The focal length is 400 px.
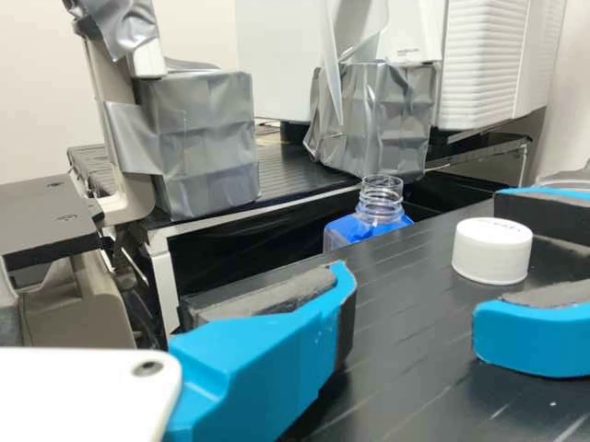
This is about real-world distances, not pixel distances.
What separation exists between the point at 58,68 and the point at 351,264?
0.847 m

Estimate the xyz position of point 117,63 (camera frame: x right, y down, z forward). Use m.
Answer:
(-0.129, -0.116, 0.296)

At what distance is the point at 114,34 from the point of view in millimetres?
269

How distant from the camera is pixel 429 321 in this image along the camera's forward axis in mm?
191

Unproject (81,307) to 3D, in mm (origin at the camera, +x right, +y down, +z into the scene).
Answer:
(-156, 63, 297)

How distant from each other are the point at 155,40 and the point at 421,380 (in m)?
0.263

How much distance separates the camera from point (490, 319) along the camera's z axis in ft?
0.499

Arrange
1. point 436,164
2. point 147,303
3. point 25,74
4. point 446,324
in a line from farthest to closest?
1. point 25,74
2. point 436,164
3. point 147,303
4. point 446,324

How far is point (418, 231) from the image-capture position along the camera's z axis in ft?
0.952

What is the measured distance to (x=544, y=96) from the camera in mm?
636

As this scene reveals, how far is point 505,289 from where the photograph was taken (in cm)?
21.6

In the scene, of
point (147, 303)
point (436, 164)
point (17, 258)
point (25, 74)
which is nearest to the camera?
point (17, 258)

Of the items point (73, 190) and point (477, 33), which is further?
point (477, 33)

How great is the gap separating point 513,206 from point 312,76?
0.363m

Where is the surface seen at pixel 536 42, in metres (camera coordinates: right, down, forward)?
(0.316, -0.235, 0.532)

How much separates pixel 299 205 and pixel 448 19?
0.839ft

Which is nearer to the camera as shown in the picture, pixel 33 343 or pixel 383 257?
pixel 383 257

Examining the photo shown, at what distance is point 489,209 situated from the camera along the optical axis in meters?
0.326

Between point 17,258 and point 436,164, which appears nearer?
point 17,258

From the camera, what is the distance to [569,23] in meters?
0.624

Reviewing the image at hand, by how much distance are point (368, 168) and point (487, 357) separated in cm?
28.0

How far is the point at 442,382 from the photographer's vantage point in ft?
0.510

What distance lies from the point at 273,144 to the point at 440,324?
50.5 cm
